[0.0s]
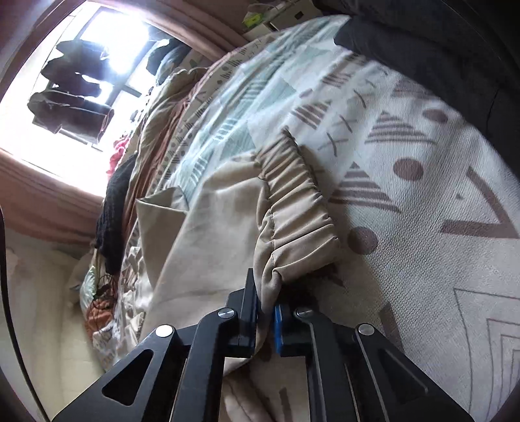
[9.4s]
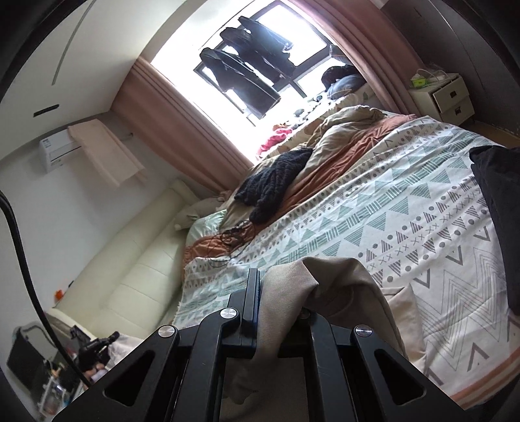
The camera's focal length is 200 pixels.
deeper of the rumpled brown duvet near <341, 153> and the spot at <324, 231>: the rumpled brown duvet near <341, 153>
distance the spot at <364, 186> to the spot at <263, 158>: 49 inches
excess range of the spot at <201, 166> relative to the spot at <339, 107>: 18 inches
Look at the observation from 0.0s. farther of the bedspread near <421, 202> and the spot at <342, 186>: the spot at <342, 186>
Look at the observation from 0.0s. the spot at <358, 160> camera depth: 4 inches
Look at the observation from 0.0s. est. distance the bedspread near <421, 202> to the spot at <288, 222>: 3 inches
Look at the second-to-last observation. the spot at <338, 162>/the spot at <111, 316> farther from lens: the spot at <111, 316>
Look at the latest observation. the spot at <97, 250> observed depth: 43 inches
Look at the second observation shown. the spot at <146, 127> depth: 64 inches
